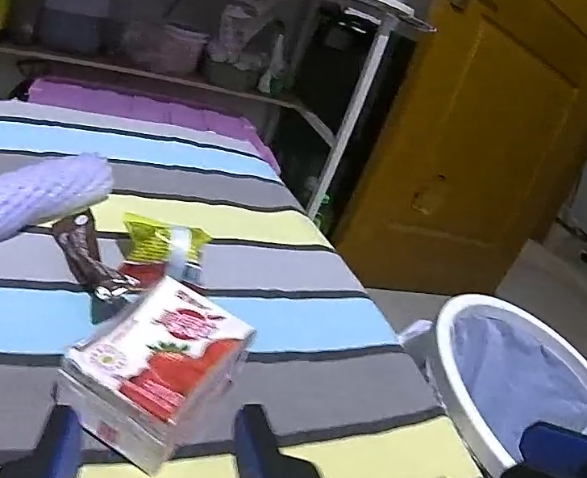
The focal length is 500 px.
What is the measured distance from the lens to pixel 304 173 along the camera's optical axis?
48.59 inches

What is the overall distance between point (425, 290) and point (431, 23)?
30.72 inches

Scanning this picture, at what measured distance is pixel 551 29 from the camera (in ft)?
3.630

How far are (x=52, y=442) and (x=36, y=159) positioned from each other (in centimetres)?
28.0

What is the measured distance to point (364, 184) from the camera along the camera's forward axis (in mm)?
1141

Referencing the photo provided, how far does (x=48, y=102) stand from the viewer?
868 millimetres

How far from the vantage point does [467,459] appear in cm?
24.3

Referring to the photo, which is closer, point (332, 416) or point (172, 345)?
point (172, 345)

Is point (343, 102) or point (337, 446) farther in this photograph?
point (343, 102)

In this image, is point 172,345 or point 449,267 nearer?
point 172,345

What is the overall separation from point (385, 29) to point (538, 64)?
1.755ft

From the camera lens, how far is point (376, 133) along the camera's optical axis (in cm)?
113.8

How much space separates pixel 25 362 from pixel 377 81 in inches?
42.41

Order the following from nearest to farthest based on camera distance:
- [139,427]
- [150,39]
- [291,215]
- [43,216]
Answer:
[139,427], [43,216], [291,215], [150,39]

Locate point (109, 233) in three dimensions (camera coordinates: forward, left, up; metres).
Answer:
(0.276, 0.107, 0.004)

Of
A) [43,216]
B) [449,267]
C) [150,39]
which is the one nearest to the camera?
[43,216]

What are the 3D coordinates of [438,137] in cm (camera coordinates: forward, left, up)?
(113.7, -35.3, 23.9)

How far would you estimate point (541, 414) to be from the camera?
1.332 ft

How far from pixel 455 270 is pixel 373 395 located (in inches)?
51.44

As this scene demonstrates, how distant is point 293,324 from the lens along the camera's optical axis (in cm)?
27.5

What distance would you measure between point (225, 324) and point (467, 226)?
1299 millimetres

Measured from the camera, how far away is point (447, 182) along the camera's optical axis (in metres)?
1.235

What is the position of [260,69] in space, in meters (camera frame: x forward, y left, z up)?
(1.143, 0.064, 0.405)
